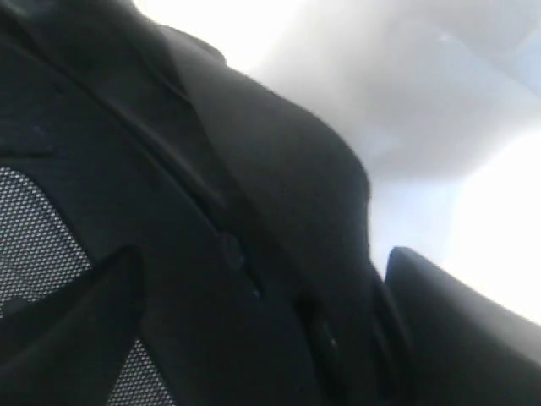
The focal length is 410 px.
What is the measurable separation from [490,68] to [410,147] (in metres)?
0.075

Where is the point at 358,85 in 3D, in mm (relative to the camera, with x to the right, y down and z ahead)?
(55, -61, 254)

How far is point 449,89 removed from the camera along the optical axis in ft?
0.835

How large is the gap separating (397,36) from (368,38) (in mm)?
18

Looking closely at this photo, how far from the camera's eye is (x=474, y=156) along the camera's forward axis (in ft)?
0.807

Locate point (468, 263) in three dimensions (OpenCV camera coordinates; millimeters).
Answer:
(110, 44, 231)

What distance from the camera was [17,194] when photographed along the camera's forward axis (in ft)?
0.571

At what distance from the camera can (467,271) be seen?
0.755 ft

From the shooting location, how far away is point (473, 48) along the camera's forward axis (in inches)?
10.32

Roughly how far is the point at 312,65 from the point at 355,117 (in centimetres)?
4.3

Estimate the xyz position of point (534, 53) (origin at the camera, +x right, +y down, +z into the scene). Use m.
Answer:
(0.170, -0.084, 0.270)

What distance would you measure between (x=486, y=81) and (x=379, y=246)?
12.4 cm

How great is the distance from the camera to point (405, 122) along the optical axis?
0.818 feet

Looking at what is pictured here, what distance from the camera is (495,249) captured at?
23.4 cm

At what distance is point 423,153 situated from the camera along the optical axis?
0.245 meters

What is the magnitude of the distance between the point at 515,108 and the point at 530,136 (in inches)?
0.75

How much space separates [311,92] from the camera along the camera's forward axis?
25.4 centimetres

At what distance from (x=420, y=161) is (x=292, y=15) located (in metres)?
0.121
